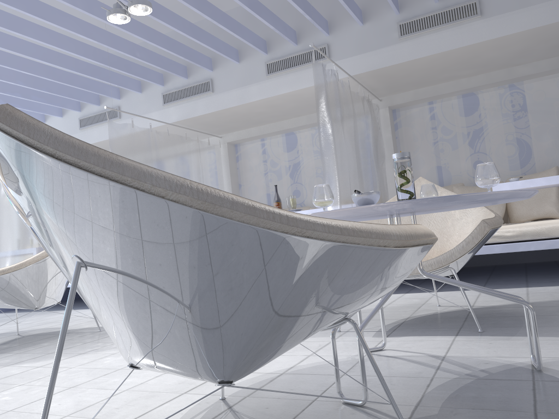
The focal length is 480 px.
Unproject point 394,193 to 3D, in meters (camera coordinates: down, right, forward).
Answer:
(-0.18, 1.31, 5.49)

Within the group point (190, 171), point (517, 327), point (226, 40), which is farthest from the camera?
point (190, 171)

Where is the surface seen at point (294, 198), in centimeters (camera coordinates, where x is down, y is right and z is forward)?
(-11, 15, 497)

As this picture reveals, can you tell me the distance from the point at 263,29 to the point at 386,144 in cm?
187

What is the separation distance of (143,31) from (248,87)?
124 cm

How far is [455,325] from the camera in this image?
7.31ft

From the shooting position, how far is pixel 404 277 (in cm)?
106

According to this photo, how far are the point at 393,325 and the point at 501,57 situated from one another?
341cm

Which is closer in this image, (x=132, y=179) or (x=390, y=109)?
(x=132, y=179)

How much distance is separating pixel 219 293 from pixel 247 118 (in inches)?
204

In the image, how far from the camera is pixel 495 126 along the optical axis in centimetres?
521

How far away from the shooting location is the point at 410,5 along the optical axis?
445cm

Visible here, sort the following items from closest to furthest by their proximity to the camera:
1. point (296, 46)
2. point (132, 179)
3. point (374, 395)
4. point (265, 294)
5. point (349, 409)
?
point (132, 179), point (265, 294), point (349, 409), point (374, 395), point (296, 46)

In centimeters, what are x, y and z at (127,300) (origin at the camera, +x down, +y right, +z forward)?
(17, -28, 90)

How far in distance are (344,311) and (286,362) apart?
99 centimetres

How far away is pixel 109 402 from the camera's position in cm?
160

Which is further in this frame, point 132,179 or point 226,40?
point 226,40

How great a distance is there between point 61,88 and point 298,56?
113 inches

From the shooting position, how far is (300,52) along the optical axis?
16.1ft

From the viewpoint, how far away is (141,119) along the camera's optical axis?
19.3 feet

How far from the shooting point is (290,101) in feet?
17.5

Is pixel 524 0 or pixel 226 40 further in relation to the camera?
pixel 226 40

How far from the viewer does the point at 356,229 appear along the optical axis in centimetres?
81
